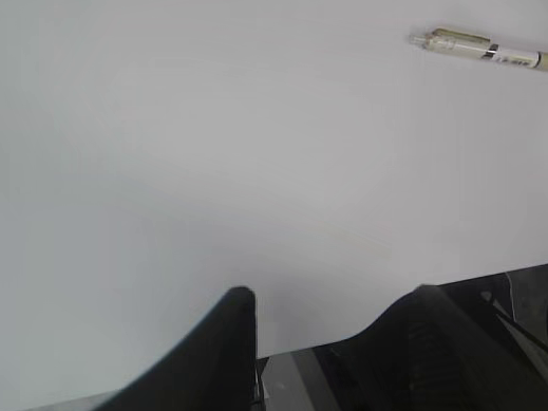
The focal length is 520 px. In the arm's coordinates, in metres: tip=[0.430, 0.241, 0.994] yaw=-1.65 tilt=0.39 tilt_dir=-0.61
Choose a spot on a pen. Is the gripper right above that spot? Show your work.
Pen: at (442, 40)
Spot straight below the gripper: (261, 222)
Gap right in the image ~ 0.123 m
Gap up in the image ~ 0.123 m
Image right, in the arm's axes = (cos(yaw), sin(yaw)) = (cos(-1.65), sin(-1.65)) = (-0.079, -0.997)
Image up, in the arm's axes = (-sin(yaw), cos(yaw)) = (0.997, -0.079)
Move = gap right * image right + gap up * image up = 0.123 * (-0.079, -0.997) + 0.123 * (0.997, -0.079) = (0.113, -0.132) m
Goal = tip + move = (0.430, 0.241) + (0.113, -0.132) = (0.543, 0.109) m
Distance to move = sqrt(0.113**2 + (-0.132)**2) = 0.174 m
Lined up (within 0.02 m)? 0.174 >= 0.02, so no
